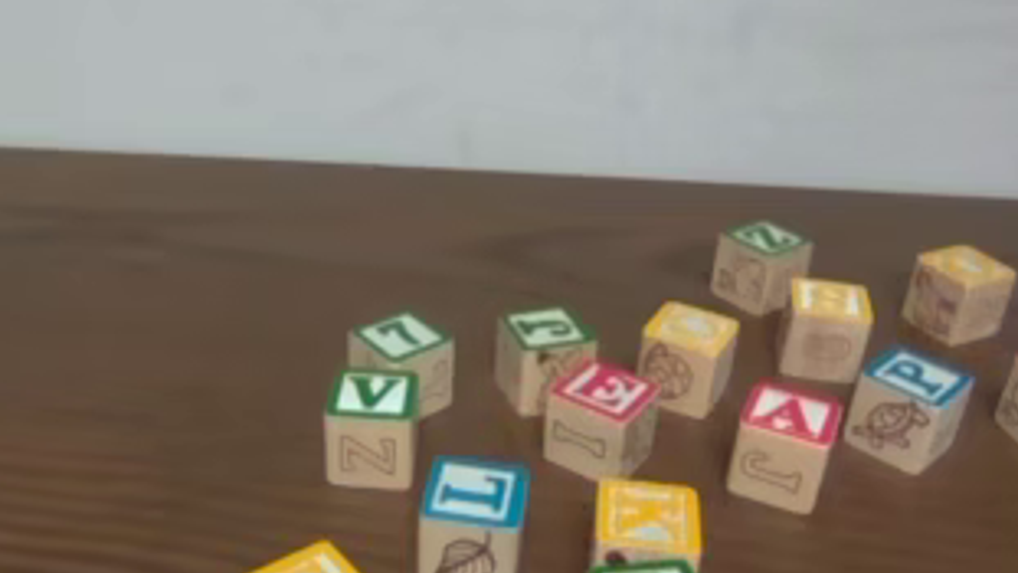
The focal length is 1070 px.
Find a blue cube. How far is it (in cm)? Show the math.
Pixel: (918, 388)
Edge pixels: (885, 462), (927, 359)
Size in the image = sqrt((927 - 885)^2 + (462 - 359)^2) = 111 px
Physical size: about 4.0 cm
Depth = focal length * physical size / size in the image = 1070 * 4.0 / 111 = 38.6 cm
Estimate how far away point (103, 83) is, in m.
0.631
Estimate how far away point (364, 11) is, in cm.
58.3
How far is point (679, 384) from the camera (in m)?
0.406
